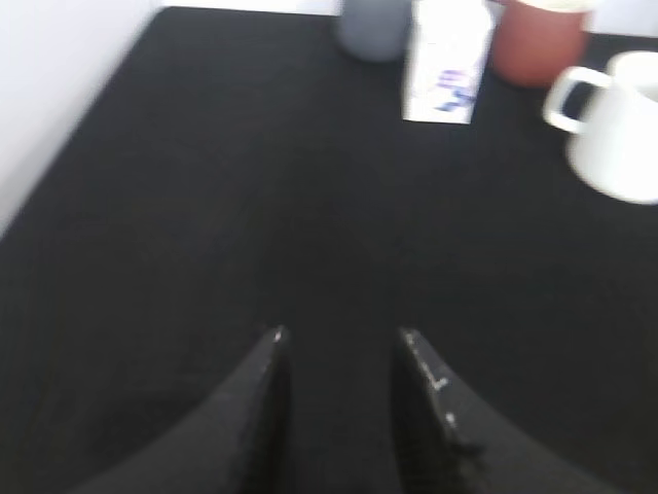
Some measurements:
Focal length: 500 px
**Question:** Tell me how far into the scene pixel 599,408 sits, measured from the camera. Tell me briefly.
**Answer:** 11.5 inches or so.

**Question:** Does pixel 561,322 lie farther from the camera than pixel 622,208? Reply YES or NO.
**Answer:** NO

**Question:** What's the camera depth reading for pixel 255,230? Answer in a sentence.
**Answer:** It's 14.8 inches away.

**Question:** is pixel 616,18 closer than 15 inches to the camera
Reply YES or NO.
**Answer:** NO

